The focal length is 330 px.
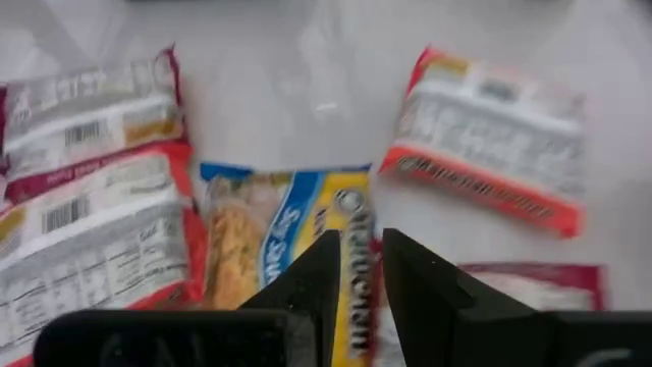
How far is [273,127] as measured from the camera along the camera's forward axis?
0.269 m

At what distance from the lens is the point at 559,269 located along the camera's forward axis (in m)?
0.199

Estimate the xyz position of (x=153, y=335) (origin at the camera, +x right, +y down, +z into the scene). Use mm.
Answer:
(-19, 16, 35)

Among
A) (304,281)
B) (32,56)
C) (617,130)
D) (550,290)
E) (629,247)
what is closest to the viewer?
(304,281)

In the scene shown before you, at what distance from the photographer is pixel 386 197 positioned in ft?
0.790

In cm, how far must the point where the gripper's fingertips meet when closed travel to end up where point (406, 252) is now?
2.6

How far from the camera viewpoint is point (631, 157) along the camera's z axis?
9.99 inches

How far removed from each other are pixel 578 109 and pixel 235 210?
253 millimetres

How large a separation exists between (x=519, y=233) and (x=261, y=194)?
17.8cm

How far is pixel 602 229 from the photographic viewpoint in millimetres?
227

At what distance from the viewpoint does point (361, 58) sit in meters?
0.304

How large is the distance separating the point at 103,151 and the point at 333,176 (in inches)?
6.20

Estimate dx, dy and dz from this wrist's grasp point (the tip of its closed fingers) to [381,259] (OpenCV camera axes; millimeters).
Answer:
(22, 25, 85)

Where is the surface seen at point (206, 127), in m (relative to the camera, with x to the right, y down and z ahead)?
(-0.098, -0.047, 0.269)

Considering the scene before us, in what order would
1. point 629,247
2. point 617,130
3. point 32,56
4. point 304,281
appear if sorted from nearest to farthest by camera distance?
point 304,281 < point 629,247 < point 617,130 < point 32,56

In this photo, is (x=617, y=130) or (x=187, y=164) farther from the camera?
(x=617, y=130)

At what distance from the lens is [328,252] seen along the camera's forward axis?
8.5 centimetres

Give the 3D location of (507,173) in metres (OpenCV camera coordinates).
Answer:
(0.120, -0.008, 0.216)

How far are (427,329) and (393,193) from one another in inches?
6.98

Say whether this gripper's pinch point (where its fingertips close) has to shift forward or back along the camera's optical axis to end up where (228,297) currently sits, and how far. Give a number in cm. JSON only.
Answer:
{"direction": "forward", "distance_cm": 6.9}

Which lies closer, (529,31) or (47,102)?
(47,102)

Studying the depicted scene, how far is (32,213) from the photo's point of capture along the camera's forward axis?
0.202 m

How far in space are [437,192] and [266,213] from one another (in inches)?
4.95

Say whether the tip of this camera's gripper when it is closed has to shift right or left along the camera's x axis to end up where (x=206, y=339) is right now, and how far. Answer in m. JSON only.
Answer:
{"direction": "left", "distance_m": 0.023}

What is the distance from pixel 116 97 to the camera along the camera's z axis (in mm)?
239

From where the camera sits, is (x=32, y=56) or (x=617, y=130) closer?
(x=617, y=130)

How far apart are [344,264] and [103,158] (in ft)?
0.576
